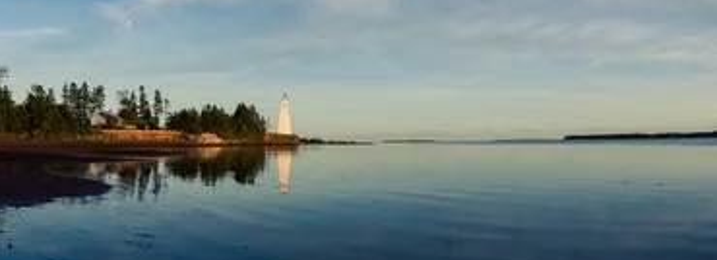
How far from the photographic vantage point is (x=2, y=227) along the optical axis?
65.4ft

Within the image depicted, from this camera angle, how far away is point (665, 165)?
54664mm

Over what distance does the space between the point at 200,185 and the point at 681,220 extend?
2730 cm

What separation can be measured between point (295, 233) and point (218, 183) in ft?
69.9

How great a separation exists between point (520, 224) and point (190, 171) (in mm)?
36692

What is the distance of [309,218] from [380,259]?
8300mm

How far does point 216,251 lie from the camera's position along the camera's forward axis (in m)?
16.9

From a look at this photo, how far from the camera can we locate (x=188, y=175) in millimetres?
47500

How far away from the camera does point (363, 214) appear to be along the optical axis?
2429 centimetres

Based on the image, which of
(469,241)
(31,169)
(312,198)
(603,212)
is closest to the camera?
(469,241)

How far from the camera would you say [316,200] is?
96.9 ft

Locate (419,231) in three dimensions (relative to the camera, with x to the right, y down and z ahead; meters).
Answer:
(1.97, 3.23, 19.74)

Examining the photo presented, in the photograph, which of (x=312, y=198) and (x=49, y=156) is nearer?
(x=312, y=198)

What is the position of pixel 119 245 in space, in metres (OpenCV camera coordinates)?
(-6.25, 3.06, 17.56)

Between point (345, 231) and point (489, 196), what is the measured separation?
40.8ft

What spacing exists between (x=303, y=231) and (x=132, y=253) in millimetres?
5368

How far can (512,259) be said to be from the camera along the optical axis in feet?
49.8

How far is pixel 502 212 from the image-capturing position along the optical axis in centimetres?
2425

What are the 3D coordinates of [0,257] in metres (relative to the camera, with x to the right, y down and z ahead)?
(-8.13, 2.92, 15.63)

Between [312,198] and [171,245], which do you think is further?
[312,198]

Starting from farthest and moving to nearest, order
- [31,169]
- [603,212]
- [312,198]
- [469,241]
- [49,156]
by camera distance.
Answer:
1. [49,156]
2. [31,169]
3. [312,198]
4. [603,212]
5. [469,241]

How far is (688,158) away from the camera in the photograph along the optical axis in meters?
70.0
